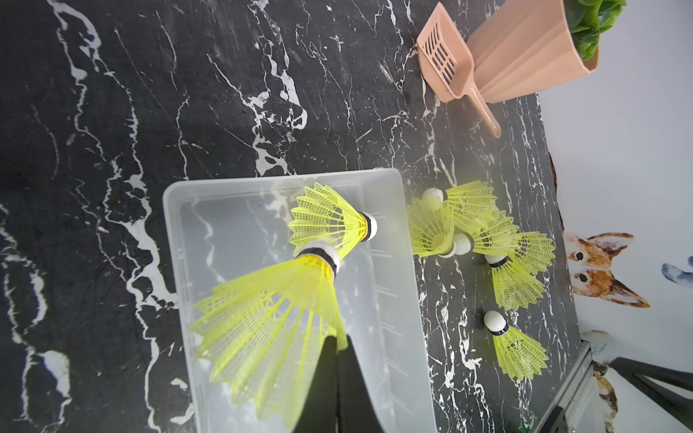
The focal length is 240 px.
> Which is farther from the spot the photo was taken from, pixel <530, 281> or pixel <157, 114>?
pixel <530, 281>
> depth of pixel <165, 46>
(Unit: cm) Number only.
17.6
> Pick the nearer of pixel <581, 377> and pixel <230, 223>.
pixel <230, 223>
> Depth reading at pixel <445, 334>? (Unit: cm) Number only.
30.9
